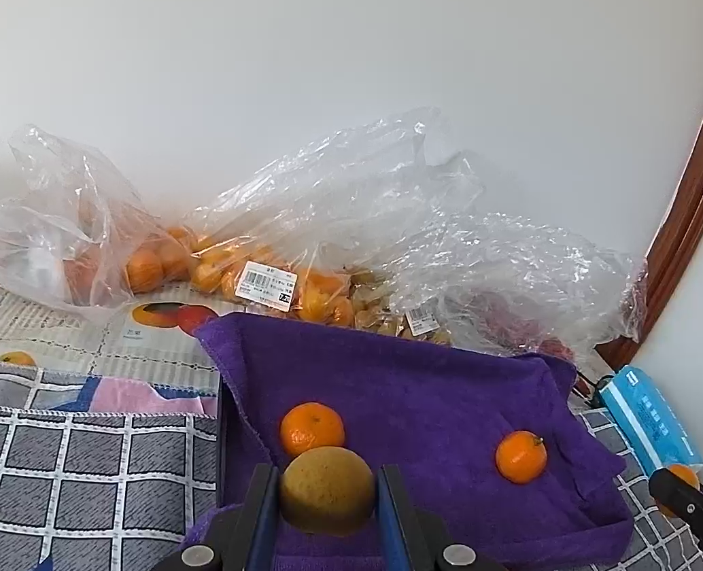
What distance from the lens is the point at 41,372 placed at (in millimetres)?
237

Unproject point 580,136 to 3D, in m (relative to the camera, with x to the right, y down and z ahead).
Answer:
(0.313, -0.220, 0.493)

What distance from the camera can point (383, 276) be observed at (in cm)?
43.3

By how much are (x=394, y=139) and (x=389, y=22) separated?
15.8 cm

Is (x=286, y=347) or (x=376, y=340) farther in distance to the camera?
(x=376, y=340)

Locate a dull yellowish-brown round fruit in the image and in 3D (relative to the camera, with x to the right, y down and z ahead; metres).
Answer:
[327, 488], at (-0.006, 0.051, 0.096)

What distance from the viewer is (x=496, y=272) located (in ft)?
1.340

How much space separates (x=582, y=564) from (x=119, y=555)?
1.048ft

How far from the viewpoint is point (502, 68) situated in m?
0.434

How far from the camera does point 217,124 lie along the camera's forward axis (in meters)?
0.405

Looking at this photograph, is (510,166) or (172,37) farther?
(510,166)

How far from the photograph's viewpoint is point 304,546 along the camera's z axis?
0.196 m

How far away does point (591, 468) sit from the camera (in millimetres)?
303

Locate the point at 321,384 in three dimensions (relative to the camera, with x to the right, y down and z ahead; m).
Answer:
(-0.023, 0.078, 0.325)

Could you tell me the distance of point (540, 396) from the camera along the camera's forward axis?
15.22 inches

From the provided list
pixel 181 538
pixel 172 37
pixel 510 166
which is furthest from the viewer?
pixel 510 166

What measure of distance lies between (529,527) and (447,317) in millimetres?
220

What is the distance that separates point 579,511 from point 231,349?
1.021 ft
